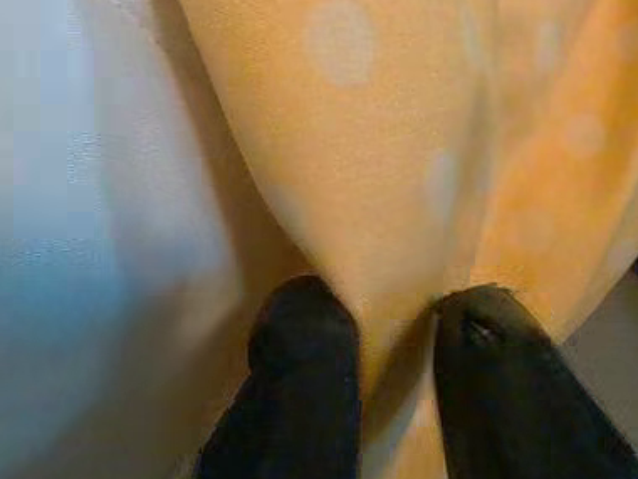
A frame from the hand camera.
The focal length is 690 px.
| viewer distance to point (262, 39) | 0.079 m. |
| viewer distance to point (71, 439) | 0.091 m. |
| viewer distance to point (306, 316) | 0.080 m. |
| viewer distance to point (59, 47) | 0.076 m. |
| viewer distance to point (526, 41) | 0.112 m. |
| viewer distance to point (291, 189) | 0.083 m. |
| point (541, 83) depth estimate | 0.121 m. |
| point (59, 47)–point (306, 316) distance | 0.040 m. |
